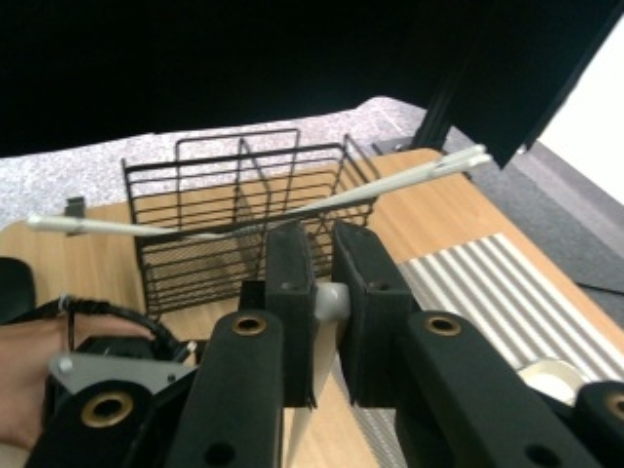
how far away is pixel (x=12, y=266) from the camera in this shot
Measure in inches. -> 14.7
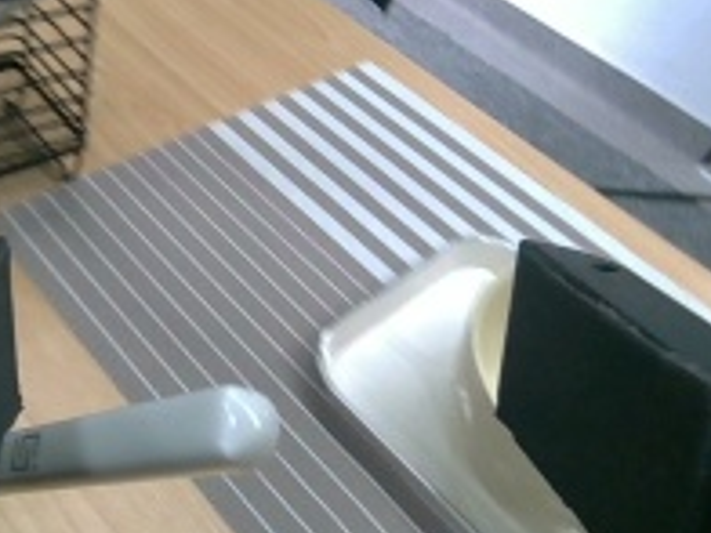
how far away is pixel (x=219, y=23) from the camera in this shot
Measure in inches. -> 21.6
